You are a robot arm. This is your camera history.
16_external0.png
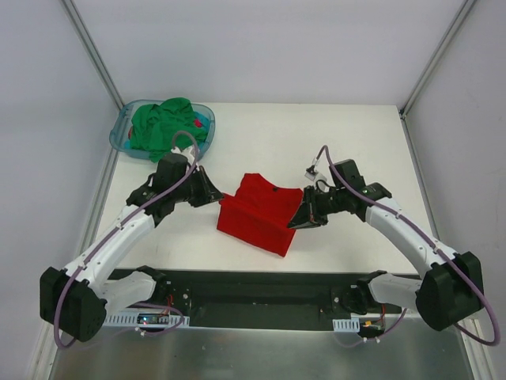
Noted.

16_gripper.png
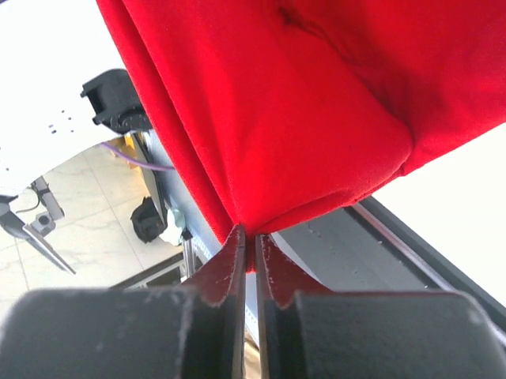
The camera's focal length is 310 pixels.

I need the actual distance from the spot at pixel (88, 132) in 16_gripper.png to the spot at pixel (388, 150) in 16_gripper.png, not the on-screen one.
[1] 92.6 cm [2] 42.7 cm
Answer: [2]
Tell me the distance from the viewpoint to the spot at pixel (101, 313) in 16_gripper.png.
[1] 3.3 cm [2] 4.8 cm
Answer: [1]
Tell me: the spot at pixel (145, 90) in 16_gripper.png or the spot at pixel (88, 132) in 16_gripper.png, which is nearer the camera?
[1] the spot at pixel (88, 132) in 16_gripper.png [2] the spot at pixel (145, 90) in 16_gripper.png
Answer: [2]
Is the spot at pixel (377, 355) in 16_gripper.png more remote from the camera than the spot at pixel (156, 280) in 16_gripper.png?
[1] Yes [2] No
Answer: [2]
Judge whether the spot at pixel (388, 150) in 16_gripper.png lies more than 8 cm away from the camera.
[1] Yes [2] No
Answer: [1]
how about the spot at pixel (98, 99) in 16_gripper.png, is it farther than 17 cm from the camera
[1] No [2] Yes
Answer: [2]
